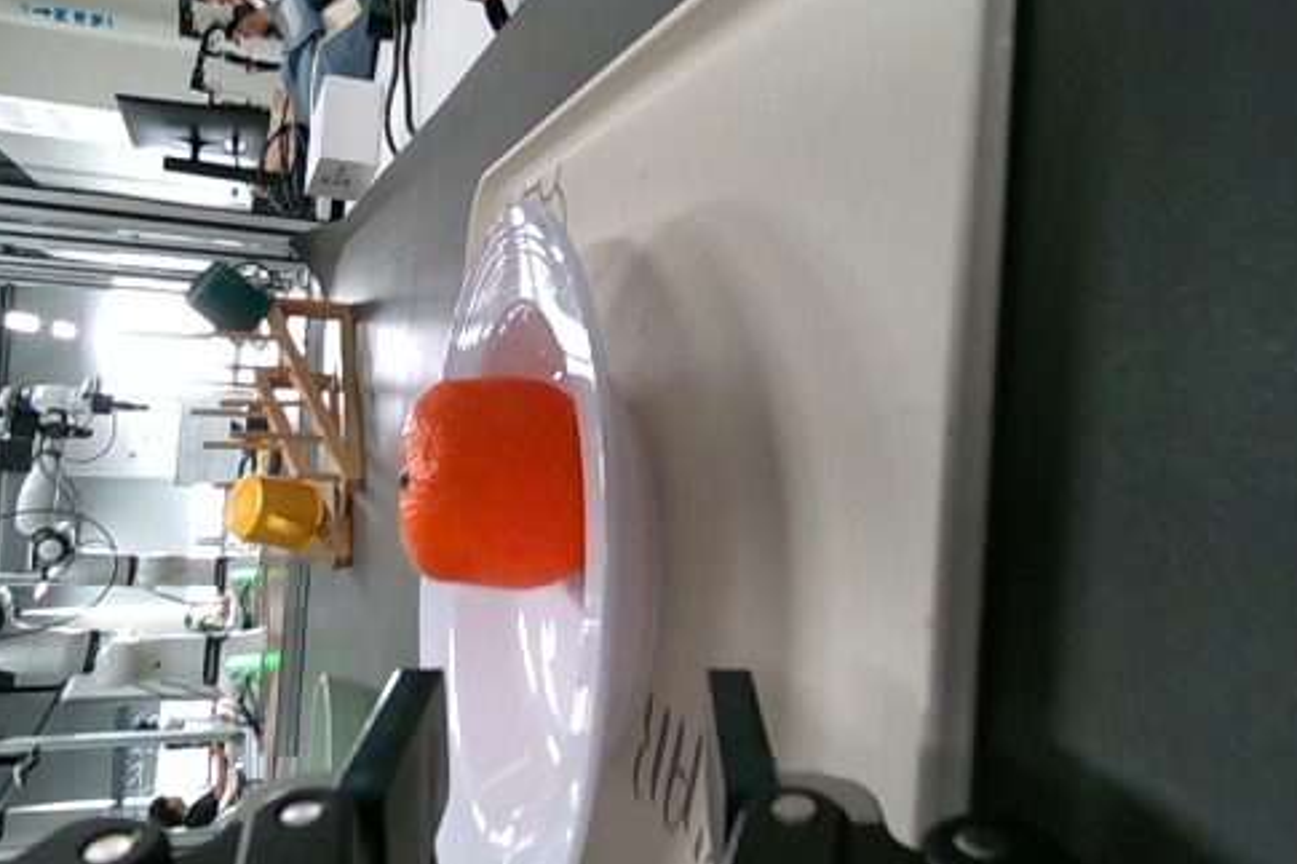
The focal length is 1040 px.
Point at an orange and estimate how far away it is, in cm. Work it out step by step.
Pixel: (493, 490)
Endpoints: (492, 378), (492, 584)
Apparent span = 584 - 378 = 206 px
Actual span ≈ 6.0 cm
Distance = focal length * actual span / apparent span = 1040 * 6.0 / 206 = 30.3 cm
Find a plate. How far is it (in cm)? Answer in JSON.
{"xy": [546, 664], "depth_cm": 33.2}
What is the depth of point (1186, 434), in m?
0.127
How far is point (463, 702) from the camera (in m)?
0.369
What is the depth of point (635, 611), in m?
0.260
